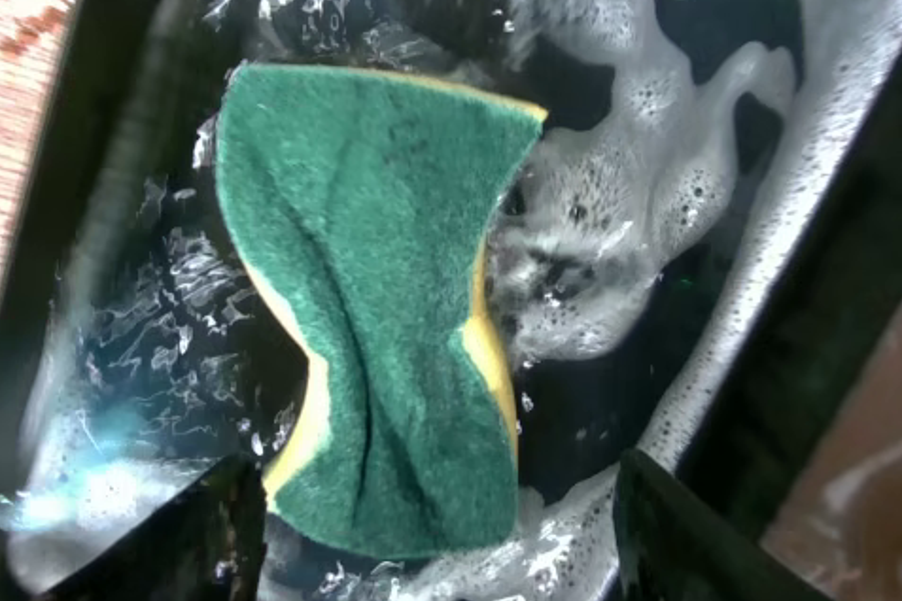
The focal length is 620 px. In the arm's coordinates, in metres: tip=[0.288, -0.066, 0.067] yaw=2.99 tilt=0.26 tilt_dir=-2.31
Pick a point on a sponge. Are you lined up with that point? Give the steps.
Sponge: at (373, 305)
Going straight down, the gripper lands at: (406, 371)
Offset right in the image ~ -0.008 m
Offset up in the image ~ 0.016 m
Image right, in the arm's axes = (cos(yaw), sin(yaw)) = (cos(2.99), sin(2.99)) = (-0.989, 0.151)
Image up, in the arm's axes = (-sin(yaw), cos(yaw)) = (-0.151, -0.989)
Move = offset right * image right + offset up * image up = -0.008 * (-0.989, 0.151) + 0.016 * (-0.151, -0.989) = (0.005, -0.017) m
Goal = tip + move = (0.288, -0.066) + (0.005, -0.017) = (0.293, -0.083) m
Length of the move = sqrt(0.005**2 + (-0.017)**2) = 0.018 m
Lined up (within 0.02 m)? 0.018 < 0.02, so yes
